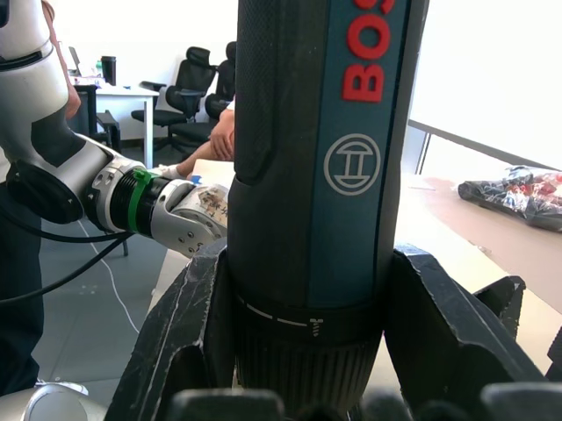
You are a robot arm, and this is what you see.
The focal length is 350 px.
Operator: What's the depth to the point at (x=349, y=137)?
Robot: About 6.2 cm.
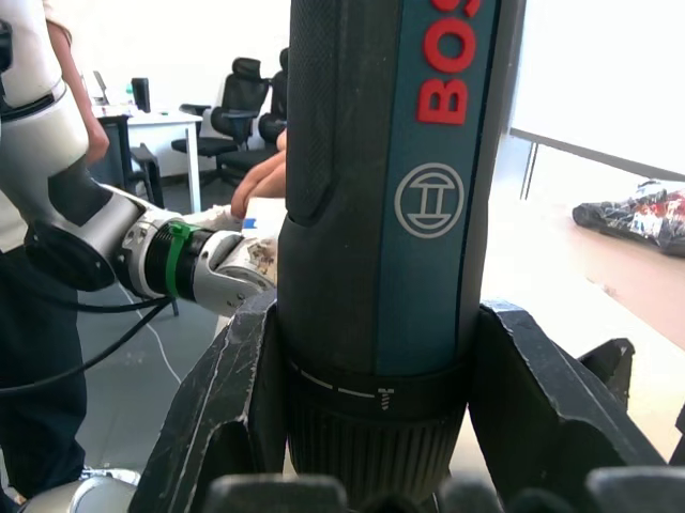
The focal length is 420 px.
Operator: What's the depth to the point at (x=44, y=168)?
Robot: About 24.9 cm.
